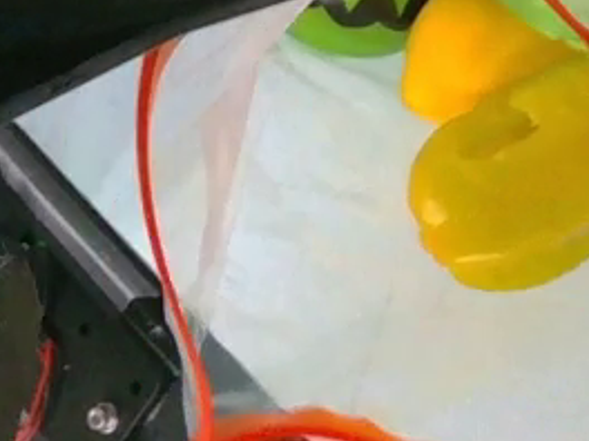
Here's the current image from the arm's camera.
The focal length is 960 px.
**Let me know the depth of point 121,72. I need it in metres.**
0.470 m

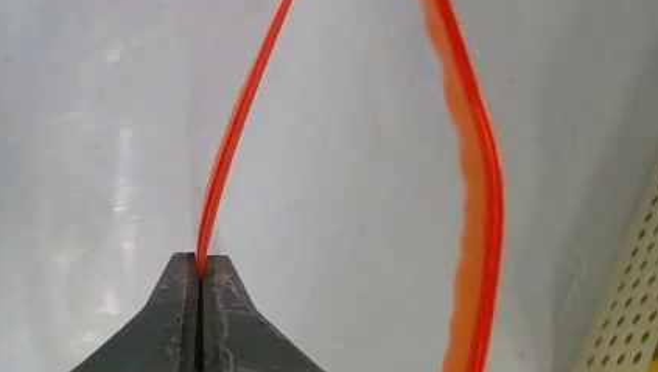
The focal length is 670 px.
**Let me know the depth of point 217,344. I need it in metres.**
0.094 m

